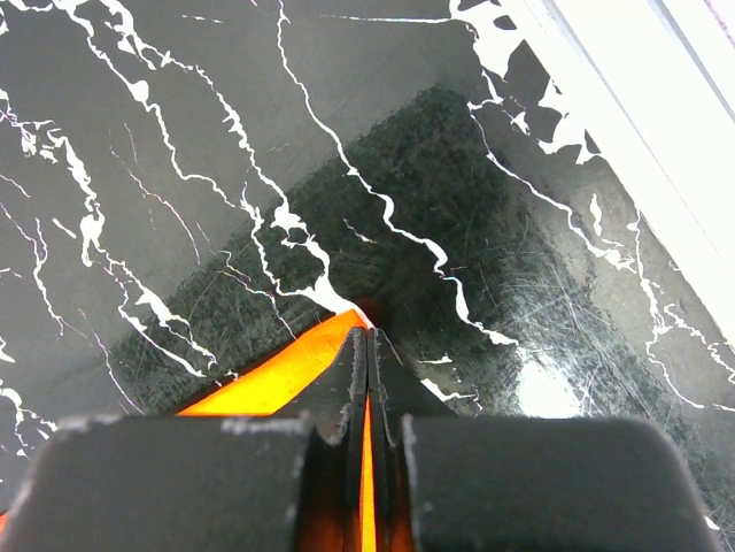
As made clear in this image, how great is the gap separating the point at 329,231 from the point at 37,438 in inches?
6.71

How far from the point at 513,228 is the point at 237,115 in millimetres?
101

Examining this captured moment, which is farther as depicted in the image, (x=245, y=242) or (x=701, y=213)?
(x=245, y=242)

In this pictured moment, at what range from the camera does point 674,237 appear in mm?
136

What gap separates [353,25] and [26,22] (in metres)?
0.122

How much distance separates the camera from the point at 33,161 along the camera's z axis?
0.173 metres

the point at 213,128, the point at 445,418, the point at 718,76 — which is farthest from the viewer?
the point at 213,128

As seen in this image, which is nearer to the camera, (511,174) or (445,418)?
(445,418)

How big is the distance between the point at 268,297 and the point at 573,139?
115 mm

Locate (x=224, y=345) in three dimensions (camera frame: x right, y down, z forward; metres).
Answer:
(-0.057, 0.025, 0.174)

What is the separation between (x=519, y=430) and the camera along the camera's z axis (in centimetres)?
3.3

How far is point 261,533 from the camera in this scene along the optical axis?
0.096ft

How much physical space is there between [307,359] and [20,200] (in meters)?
0.133

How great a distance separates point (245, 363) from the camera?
0.174 metres

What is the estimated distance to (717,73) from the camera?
126 mm

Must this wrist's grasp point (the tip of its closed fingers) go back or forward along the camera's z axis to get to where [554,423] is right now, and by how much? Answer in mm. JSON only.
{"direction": "back", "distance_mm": 115}

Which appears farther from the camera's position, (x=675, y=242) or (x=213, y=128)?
(x=213, y=128)

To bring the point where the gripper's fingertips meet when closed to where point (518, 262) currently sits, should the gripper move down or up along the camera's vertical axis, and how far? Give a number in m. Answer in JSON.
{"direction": "up", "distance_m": 0.025}

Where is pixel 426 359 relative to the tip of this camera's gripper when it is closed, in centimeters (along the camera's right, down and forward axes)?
(2.1, 0.8, 1.0)

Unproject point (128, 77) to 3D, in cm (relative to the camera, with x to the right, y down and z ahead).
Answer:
(-8.7, -7.2, 15.9)

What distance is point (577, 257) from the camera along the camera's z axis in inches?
5.61

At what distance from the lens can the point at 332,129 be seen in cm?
14.9

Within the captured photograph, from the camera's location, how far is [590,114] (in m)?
0.133

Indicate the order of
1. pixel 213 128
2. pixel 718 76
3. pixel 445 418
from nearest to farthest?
pixel 445 418 → pixel 718 76 → pixel 213 128

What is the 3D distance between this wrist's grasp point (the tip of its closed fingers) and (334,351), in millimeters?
17

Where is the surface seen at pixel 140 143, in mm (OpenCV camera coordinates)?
(-85, -50, 163)

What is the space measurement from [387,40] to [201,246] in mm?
96
